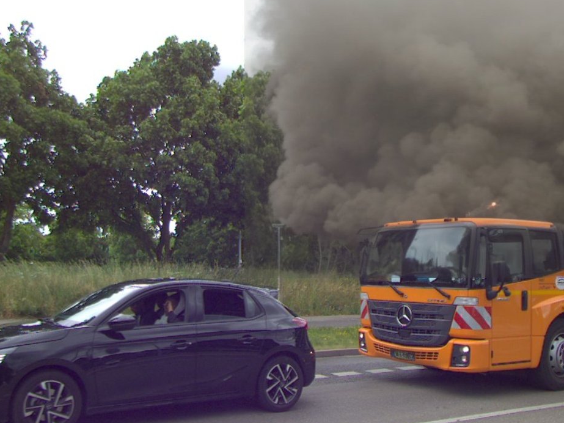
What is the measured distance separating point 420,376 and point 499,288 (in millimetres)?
1701

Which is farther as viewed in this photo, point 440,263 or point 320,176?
point 320,176

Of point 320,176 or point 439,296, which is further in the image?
point 320,176

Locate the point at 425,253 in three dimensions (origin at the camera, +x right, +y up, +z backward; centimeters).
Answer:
(234, -68, -1009)

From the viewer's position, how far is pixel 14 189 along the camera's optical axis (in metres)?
19.6

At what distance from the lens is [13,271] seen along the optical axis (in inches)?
632

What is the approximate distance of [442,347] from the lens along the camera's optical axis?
7875mm

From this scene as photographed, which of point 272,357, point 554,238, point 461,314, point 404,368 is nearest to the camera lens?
point 272,357

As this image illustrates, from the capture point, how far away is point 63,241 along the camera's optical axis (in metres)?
50.4

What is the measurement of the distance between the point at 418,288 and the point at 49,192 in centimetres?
1821

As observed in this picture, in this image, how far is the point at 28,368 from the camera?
202 inches

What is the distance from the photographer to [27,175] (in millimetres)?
18567

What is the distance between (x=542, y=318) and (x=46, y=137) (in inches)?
747

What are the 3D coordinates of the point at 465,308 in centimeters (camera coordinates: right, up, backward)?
(232, -119, -776)

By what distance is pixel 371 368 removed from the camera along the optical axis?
9.56 meters

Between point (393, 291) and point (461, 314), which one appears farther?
point (393, 291)

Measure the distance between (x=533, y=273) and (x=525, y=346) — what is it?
953mm

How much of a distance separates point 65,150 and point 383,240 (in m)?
12.9

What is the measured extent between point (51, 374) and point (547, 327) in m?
6.52

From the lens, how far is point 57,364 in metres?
5.40

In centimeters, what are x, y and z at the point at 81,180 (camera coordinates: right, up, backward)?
(-680, 103, -2009)

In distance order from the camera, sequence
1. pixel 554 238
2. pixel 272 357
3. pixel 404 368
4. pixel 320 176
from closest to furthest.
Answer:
1. pixel 272 357
2. pixel 554 238
3. pixel 404 368
4. pixel 320 176

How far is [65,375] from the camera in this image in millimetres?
5389
